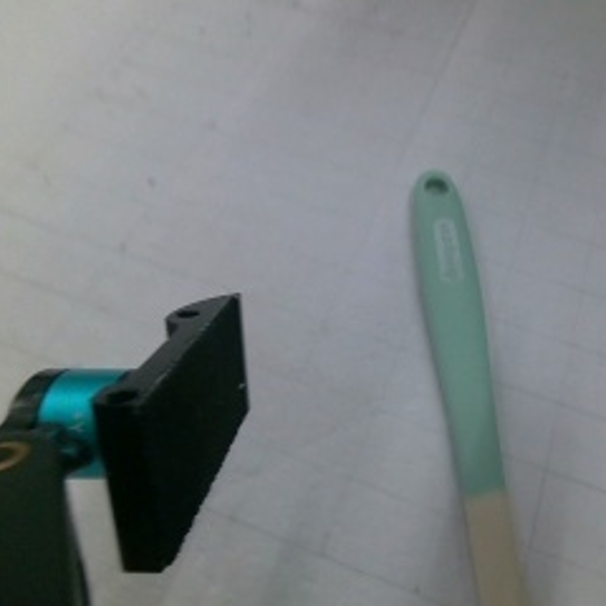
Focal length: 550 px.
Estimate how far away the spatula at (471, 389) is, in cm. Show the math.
True size ≈ 1.4 cm
Edge pixels: (441, 394), (491, 386)
Apparent size = √((491 - 441)² + (394 - 386)²) = 51 px
Distance = focal length × true size / apparent size = 550 × 1.4 / 51 = 15.1 cm
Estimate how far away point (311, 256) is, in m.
0.18
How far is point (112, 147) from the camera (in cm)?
19.6
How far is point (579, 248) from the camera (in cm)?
18.3
